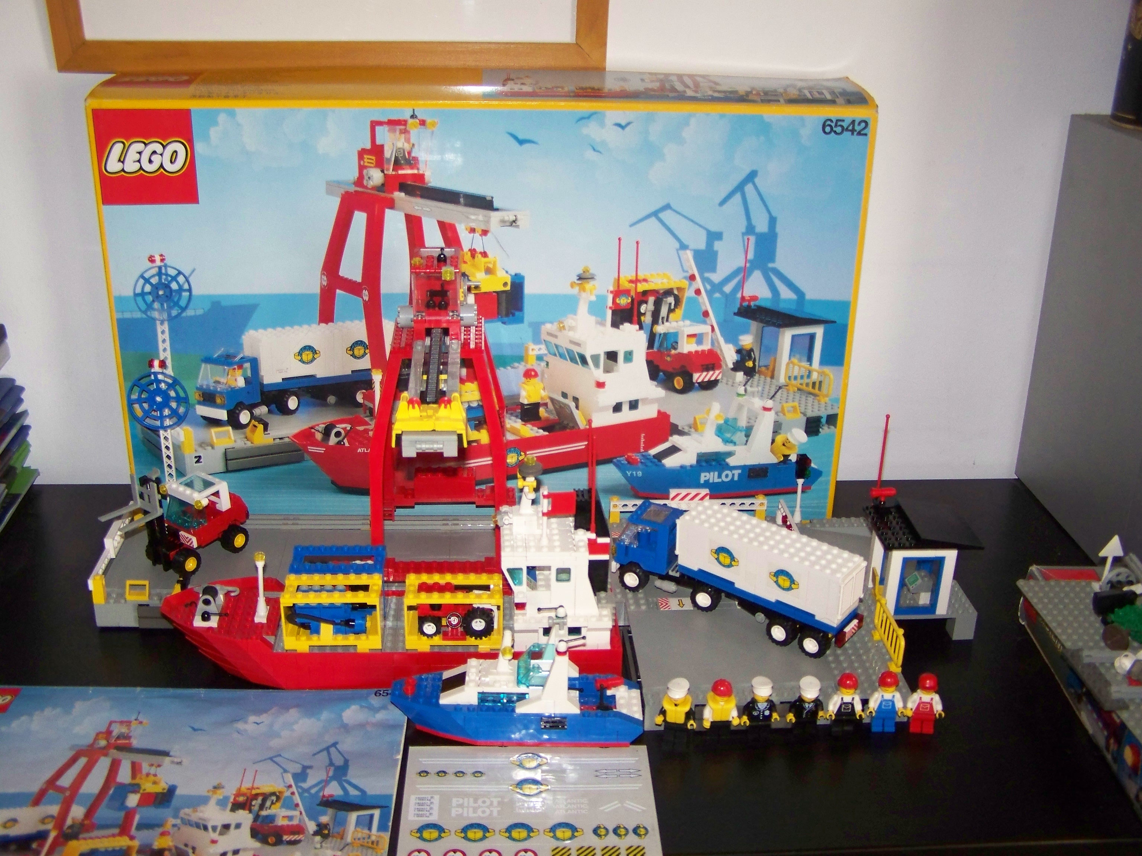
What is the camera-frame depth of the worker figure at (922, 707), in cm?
79.9
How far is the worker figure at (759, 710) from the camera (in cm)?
79.0
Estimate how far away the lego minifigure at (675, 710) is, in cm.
78.5
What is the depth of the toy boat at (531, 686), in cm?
79.3
